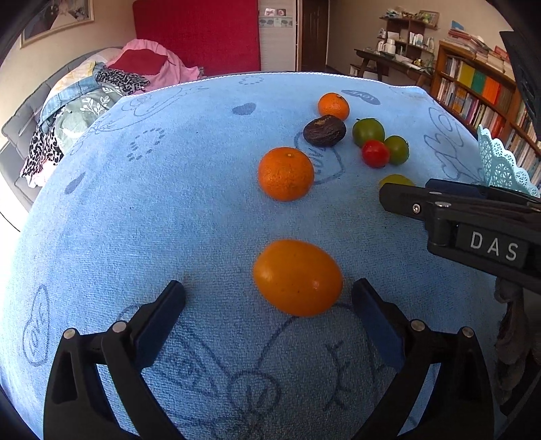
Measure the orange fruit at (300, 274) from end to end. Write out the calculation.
Actual span ~ 3.5 cm
Edges: (276, 307), (320, 248)
Span in the image = sqrt((320 - 276)**2 + (307 - 248)**2) = 74 px
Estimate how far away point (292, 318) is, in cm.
10.4
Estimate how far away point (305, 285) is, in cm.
8.7
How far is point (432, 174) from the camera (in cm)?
17.3
